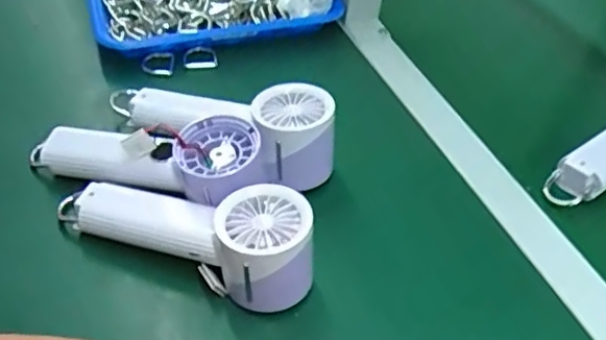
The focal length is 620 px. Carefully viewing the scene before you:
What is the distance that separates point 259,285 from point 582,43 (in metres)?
0.714

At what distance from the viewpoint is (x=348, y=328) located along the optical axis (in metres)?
0.451

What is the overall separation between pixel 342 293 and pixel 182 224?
0.130 meters

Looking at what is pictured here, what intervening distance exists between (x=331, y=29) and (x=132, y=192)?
29.4 centimetres

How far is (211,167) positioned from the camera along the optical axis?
43.8 centimetres

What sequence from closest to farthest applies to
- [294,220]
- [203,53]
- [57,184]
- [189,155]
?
[294,220] < [189,155] < [57,184] < [203,53]

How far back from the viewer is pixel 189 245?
409mm

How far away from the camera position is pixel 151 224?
42.3 cm

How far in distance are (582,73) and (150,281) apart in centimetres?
75.1

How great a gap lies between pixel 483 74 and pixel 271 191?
590 millimetres

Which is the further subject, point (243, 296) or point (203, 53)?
point (203, 53)

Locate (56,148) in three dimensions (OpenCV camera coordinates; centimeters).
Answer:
(-19.4, -1.7, 47.5)

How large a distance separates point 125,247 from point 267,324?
0.378 ft

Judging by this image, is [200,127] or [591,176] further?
[591,176]

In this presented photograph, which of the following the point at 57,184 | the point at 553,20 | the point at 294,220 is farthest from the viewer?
the point at 553,20

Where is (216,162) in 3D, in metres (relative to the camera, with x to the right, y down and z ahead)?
(-0.063, -0.006, 0.443)

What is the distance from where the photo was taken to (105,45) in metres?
0.578

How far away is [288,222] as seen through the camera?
397mm

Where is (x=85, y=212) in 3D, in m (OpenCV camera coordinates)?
(-0.156, 0.030, 0.430)

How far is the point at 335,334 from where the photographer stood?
0.448m

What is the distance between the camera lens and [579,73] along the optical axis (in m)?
0.931

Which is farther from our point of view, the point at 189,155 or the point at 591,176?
the point at 591,176

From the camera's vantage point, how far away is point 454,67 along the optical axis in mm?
887
